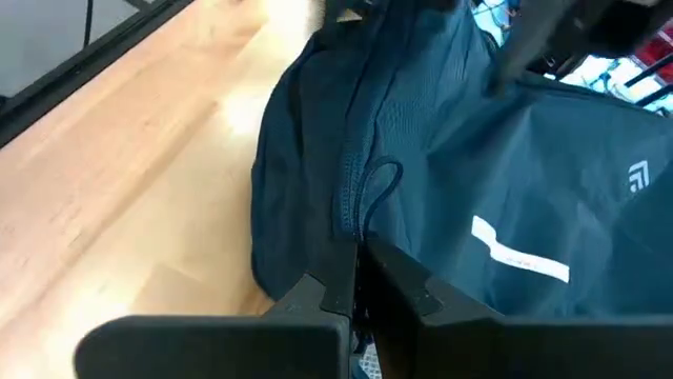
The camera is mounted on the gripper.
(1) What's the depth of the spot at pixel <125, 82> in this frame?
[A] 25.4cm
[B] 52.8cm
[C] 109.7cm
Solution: A
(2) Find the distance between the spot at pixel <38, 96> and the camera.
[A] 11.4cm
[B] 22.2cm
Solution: B
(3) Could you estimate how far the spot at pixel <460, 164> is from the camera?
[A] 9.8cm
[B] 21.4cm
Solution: B
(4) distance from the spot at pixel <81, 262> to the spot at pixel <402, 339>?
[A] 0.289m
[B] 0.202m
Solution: B
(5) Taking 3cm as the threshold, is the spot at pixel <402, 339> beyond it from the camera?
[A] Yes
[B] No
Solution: A
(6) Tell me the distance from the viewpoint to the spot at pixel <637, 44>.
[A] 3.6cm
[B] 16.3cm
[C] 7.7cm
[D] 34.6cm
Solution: B
